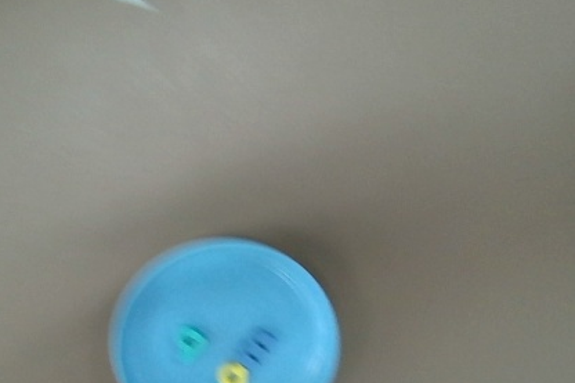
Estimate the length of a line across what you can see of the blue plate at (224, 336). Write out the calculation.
Real span ~ 20.1 cm
Edges: (109, 344), (339, 344)
Span in pixels = 339 - 109 = 230 px
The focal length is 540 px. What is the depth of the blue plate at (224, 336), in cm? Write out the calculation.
Distance = focal length * real span / span in pixels = 540 * 20.1 / 230 = 47.2 cm
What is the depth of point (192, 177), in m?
0.465
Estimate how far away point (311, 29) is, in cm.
44.3
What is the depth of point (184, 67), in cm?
44.6
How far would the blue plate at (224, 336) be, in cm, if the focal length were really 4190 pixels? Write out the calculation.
Distance = focal length * real span / span in pixels = 4190 * 20.1 / 230 = 366.2 cm
